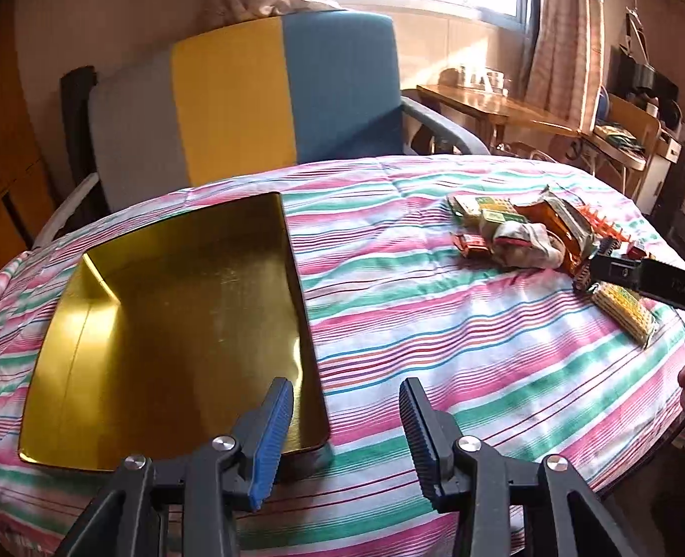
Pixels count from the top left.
Question: Let me know the depth of the point at column 162, row 182. A rough figure will do.
Answer: 36 inches

Question: Need depth of the point at column 111, row 162 from the camera. A rough figure will do.
Answer: 32 inches

Question: which is nearer, the point at column 396, row 153 or the point at column 224, row 195
Answer: the point at column 224, row 195

Question: Kindly provide the distance between the point at column 224, row 195 and the point at column 512, row 82. A rough figure will do.
Answer: 60 inches

Question: Tell me the distance from the viewpoint to the point at column 532, row 82. A rough figure will do.
Answer: 42 inches

Question: What's the as-the-crow-flies distance from the point at column 396, row 153 to the point at column 111, row 162? A rough figure will do.
Answer: 41 inches

